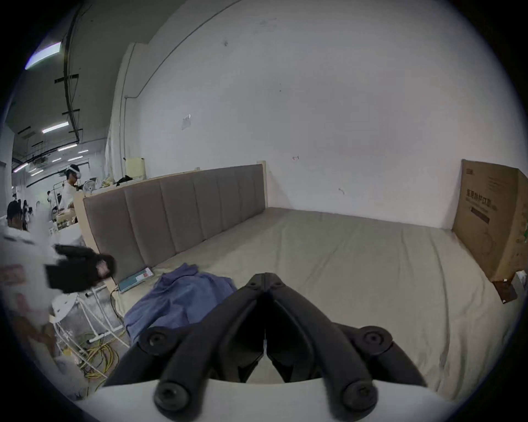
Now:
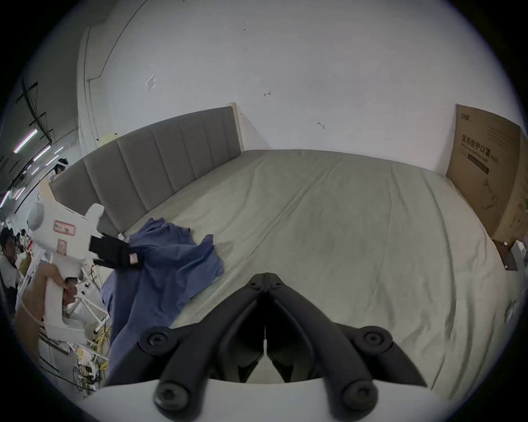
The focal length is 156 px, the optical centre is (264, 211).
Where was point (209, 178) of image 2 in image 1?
[238, 232]
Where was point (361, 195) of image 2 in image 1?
[375, 261]
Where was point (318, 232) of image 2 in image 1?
[340, 295]
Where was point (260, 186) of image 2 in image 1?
[288, 248]
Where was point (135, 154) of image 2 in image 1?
[175, 198]
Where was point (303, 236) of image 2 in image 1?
[327, 298]
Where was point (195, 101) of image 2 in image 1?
[227, 151]
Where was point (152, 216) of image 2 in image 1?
[184, 260]
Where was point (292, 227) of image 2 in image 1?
[319, 290]
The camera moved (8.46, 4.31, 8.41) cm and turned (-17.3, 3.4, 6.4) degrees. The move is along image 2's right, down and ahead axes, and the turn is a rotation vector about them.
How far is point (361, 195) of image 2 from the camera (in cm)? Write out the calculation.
Match in image 1: (375, 261)
Lens distortion: too large to triangulate
Depth ≈ 45.1 cm
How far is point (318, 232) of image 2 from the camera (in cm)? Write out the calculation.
Match in image 1: (340, 295)
Lens distortion: too large to triangulate
Depth ≈ 35.4 cm
